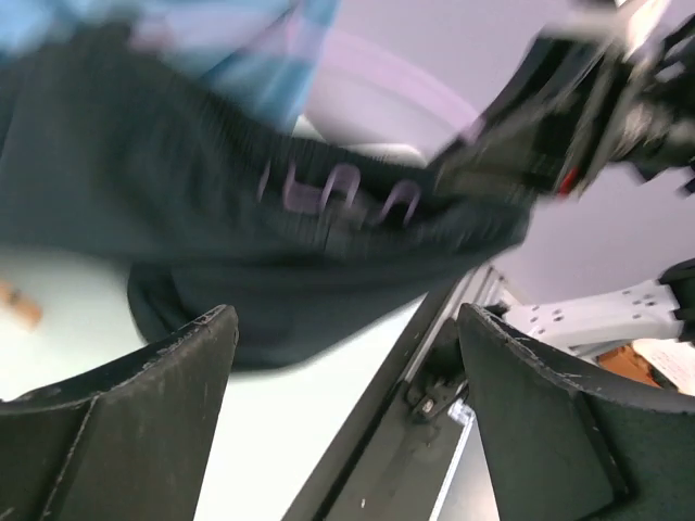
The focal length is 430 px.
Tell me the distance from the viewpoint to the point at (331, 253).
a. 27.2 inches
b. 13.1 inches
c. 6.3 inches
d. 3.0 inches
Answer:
b. 13.1 inches
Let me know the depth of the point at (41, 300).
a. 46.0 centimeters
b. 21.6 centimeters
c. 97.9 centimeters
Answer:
a. 46.0 centimeters
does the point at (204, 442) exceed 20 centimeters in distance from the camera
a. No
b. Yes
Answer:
a. No
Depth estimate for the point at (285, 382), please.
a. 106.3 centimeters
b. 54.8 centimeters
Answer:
b. 54.8 centimeters
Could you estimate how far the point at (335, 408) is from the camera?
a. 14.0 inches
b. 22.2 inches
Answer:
b. 22.2 inches
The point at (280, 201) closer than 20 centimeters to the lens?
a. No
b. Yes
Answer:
a. No
